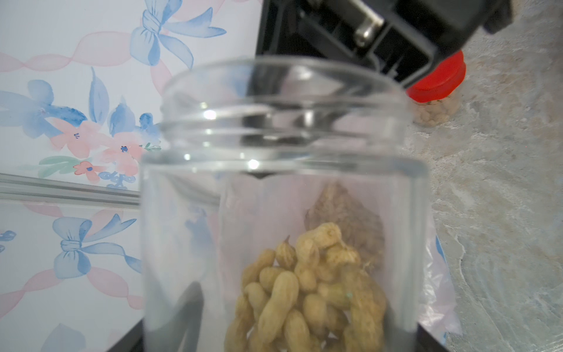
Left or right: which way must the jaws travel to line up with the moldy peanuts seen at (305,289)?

right

